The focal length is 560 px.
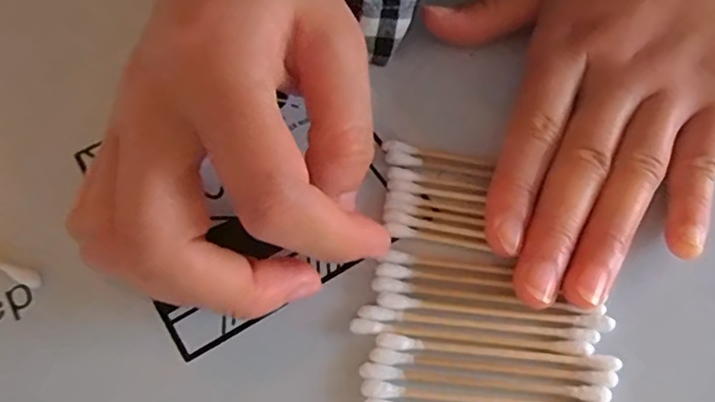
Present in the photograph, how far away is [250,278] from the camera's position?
0.483 ft

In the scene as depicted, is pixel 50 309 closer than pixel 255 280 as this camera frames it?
No

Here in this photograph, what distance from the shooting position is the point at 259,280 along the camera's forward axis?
149 millimetres

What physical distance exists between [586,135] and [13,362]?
7.37 inches

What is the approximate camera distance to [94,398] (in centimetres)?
16.0

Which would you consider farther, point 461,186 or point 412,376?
point 461,186

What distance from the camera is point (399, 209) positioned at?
0.603ft

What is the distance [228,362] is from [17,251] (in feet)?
0.262

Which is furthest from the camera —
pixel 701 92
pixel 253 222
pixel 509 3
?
pixel 509 3

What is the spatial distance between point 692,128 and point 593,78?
0.037 metres

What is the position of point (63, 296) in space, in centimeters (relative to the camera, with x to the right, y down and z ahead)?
(-9.0, 3.0, 17.7)

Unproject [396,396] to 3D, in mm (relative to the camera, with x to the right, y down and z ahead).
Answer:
(11, 56, 154)

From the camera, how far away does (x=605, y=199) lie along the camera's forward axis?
0.555 feet

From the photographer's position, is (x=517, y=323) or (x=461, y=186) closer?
(x=517, y=323)

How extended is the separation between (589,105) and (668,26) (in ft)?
0.130

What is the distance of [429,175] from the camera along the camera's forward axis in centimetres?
19.1

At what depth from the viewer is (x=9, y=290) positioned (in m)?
0.180

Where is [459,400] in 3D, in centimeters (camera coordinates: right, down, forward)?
(2.9, 5.7, 15.4)

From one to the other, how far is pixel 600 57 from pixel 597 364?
0.101 metres

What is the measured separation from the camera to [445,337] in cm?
16.3

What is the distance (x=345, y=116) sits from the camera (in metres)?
0.162

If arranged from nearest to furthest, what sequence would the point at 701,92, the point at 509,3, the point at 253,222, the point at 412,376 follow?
the point at 253,222 < the point at 412,376 < the point at 701,92 < the point at 509,3

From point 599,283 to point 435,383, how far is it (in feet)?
0.184
